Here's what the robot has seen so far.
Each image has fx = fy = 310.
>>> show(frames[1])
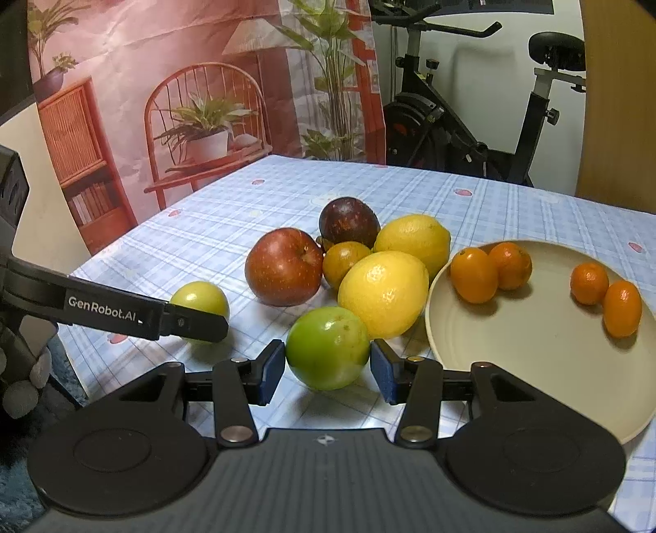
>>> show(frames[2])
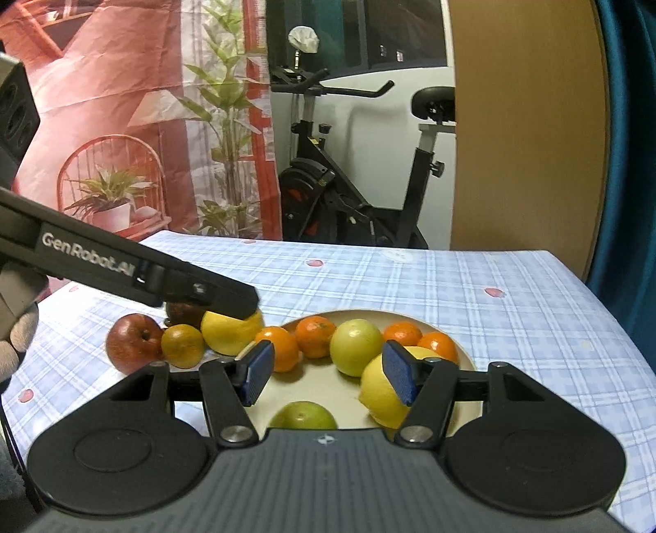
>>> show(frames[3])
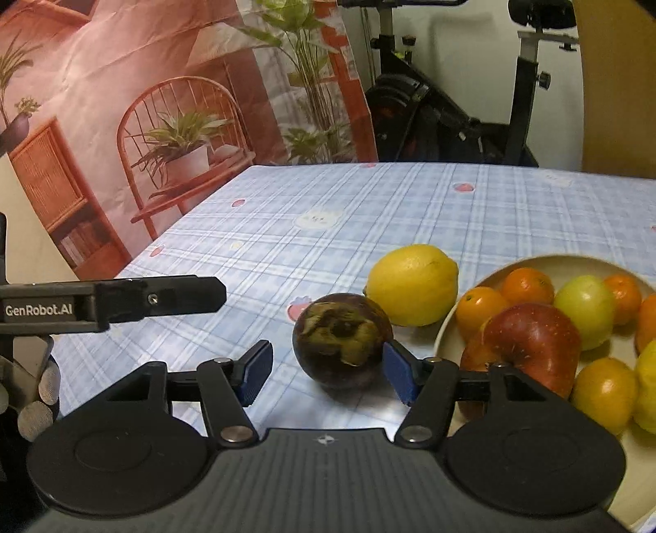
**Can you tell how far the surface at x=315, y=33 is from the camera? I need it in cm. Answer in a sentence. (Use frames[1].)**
Looking through the camera, the surface at x=315, y=33 is about 86.8 cm away.

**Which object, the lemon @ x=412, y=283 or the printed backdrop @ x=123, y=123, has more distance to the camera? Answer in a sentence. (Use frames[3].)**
Of the lemon @ x=412, y=283 and the printed backdrop @ x=123, y=123, the more remote from the camera is the printed backdrop.

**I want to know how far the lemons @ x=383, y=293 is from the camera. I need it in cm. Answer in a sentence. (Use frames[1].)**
The camera depth at the lemons @ x=383, y=293 is 18.3 cm.

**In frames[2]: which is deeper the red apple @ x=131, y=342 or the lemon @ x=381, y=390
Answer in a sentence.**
Given the red apple @ x=131, y=342 and the lemon @ x=381, y=390, the farther one from the lens is the red apple.

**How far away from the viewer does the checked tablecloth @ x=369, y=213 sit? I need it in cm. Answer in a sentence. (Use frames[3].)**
The checked tablecloth @ x=369, y=213 is at a depth of 35.6 cm.

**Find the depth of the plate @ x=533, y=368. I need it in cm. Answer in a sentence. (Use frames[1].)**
The range from the camera to the plate @ x=533, y=368 is 16.0 cm.

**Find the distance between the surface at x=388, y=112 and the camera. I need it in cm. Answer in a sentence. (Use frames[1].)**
Relative to the camera, the surface at x=388, y=112 sits at a depth of 125.5 cm.

